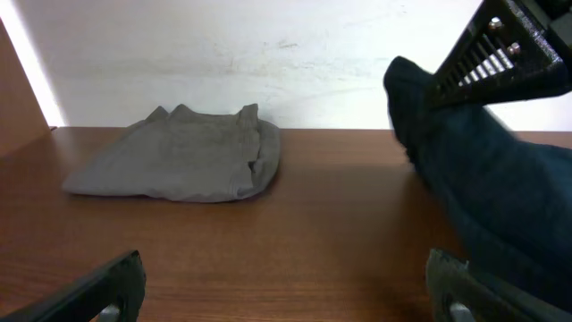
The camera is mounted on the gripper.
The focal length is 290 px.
Query: what is distance of the spot at x=301, y=88 to the camera
Report lengths in cm.
Result: 59.0
Query: Could you estimate how far the spot at x=381, y=165 is from the camera? Report lengths in cm.
Result: 48.9
Query: What's the distance from my viewpoint to the spot at x=141, y=207? Report lengths in cm.
Result: 39.5
Query: Report the depth value at the spot at x=168, y=121. Report lengths in cm.
Result: 59.0
Query: Depth of the spot at x=377, y=46 from the viewer? Report lengths in cm.
Result: 54.5
Query: Which of the spot at x=130, y=118 and the spot at x=37, y=272 is at the greater distance from the camera?
Result: spot at x=130, y=118
Query: How far off is the spot at x=168, y=121 from the spot at x=377, y=46? Report lengths in cm.
Result: 43.6
Query: Compute the norm of the vector from the spot at x=130, y=118 to the spot at x=141, y=207. Report lengths in cm.
Result: 32.7
